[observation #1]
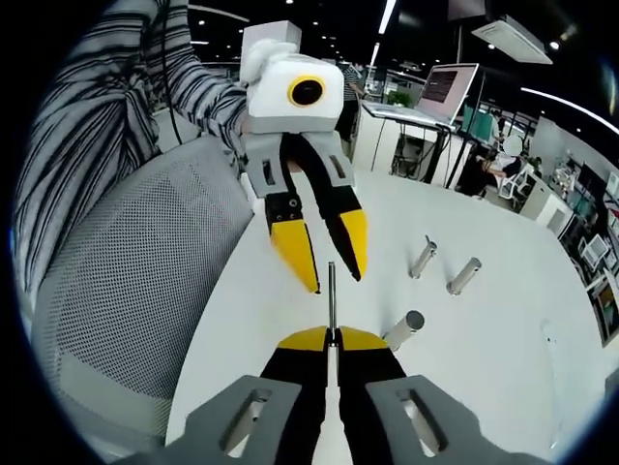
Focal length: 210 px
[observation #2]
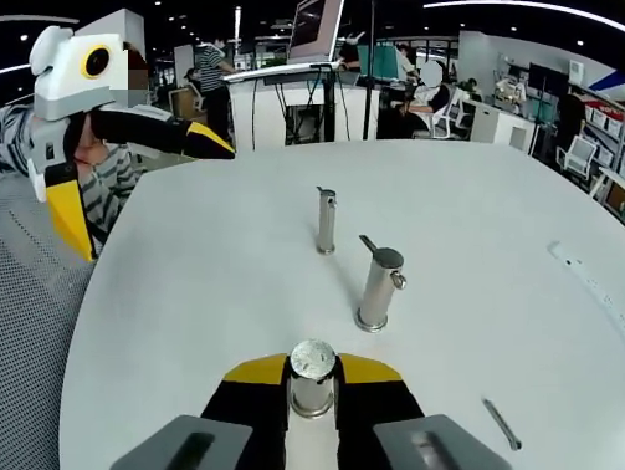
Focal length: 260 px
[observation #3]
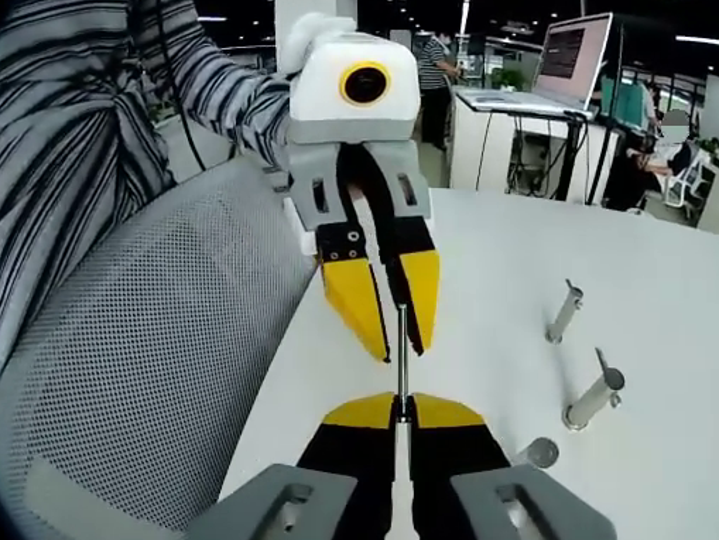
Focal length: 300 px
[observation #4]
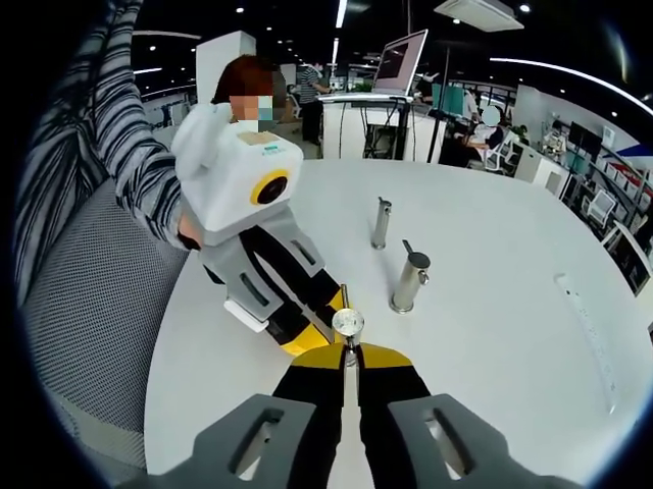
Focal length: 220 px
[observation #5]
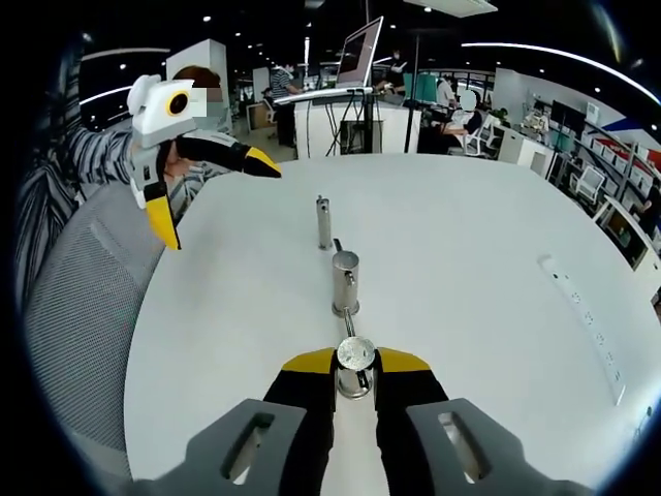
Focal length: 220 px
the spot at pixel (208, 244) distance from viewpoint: 27.1 cm
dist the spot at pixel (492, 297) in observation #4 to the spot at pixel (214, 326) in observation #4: 31.1 cm
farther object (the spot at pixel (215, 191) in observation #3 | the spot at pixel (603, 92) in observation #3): the spot at pixel (603, 92) in observation #3
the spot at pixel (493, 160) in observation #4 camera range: 184.9 cm
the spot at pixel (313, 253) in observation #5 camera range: 25.6 cm
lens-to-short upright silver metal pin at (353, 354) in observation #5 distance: 10.4 cm
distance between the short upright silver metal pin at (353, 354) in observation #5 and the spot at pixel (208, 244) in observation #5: 26.9 cm
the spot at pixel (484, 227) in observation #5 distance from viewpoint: 29.9 cm
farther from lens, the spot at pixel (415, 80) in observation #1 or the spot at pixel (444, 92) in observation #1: the spot at pixel (415, 80) in observation #1
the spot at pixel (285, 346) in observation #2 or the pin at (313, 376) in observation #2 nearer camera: the pin at (313, 376) in observation #2
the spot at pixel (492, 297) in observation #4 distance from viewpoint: 21.0 cm
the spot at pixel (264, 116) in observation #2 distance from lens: 187.3 cm
